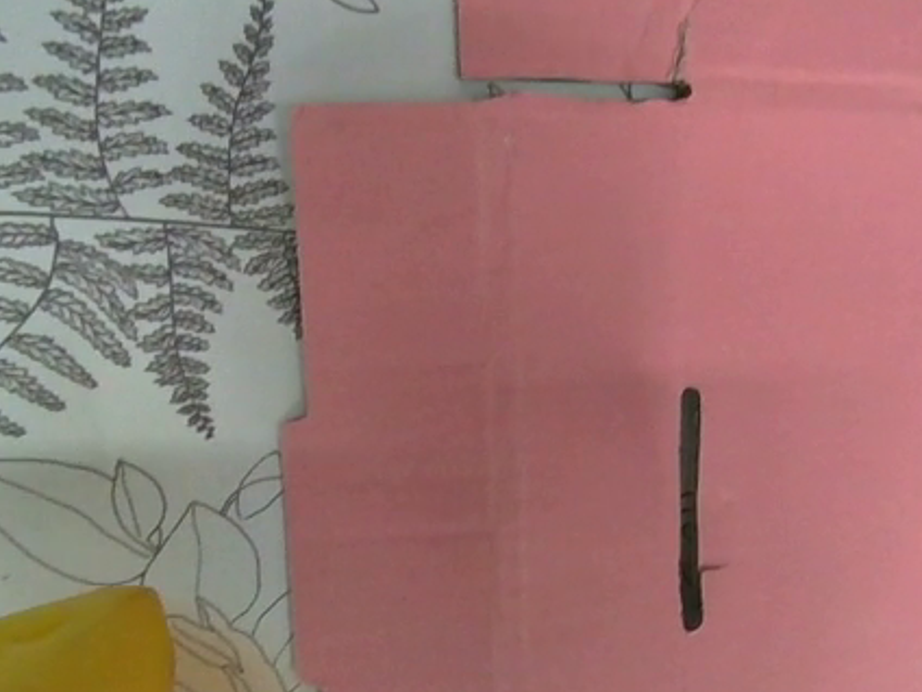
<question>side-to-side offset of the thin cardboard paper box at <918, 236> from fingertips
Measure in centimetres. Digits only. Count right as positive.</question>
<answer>6.7</answer>
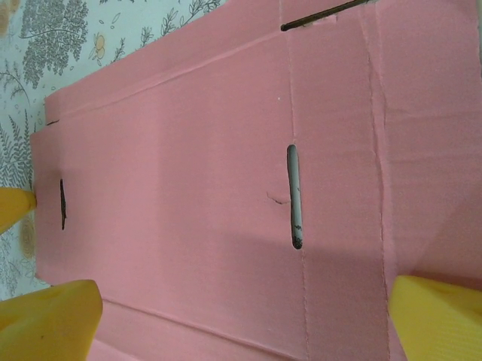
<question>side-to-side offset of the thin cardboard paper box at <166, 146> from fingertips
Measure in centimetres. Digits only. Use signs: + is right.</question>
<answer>-4.2</answer>
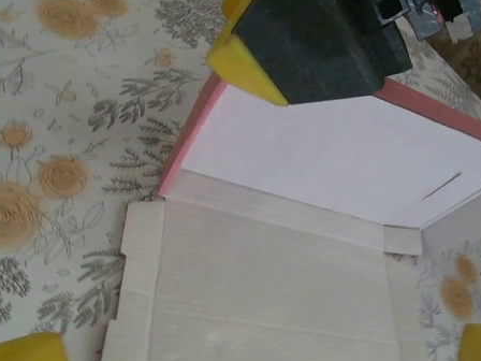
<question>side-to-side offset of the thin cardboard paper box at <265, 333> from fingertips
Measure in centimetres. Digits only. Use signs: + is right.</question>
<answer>0.7</answer>
